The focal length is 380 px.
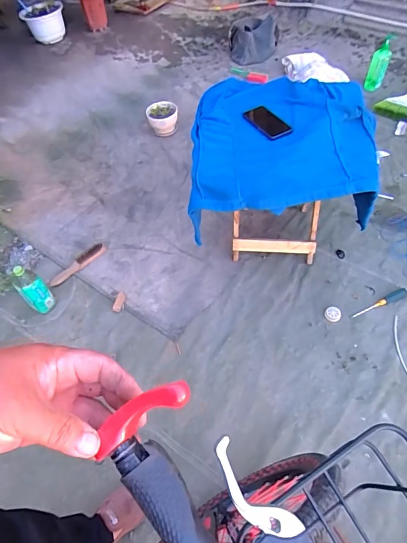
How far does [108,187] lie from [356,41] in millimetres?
1497

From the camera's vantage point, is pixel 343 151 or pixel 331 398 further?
pixel 331 398

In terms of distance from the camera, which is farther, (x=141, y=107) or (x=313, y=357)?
(x=141, y=107)

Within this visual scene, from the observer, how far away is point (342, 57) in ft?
6.485

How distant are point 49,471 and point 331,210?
4.329ft

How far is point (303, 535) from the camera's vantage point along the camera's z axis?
26.8 cm

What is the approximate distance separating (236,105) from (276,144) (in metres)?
0.225

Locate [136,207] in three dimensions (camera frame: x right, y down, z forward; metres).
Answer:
(-0.301, -0.286, 1.688)

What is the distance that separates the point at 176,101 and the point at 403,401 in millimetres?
1764

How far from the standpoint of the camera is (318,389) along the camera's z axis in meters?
1.145

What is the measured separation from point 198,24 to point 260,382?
6.887 feet

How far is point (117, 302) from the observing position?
142.6 cm

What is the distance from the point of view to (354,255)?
1393 mm

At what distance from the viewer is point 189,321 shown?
1.336 m

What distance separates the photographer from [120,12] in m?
2.338

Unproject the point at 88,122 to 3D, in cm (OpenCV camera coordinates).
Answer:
(-61.7, -80.2, 202.0)

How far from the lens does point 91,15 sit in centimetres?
218.0

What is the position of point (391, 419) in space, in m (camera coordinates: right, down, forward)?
(0.541, 0.427, 1.081)

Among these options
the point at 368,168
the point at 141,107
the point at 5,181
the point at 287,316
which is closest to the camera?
the point at 368,168

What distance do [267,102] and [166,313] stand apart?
2.557 feet

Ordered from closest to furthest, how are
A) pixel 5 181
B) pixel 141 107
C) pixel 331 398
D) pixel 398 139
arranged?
1. pixel 331 398
2. pixel 398 139
3. pixel 5 181
4. pixel 141 107

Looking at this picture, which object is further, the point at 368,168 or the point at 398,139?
the point at 398,139

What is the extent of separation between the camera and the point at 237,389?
1187 mm
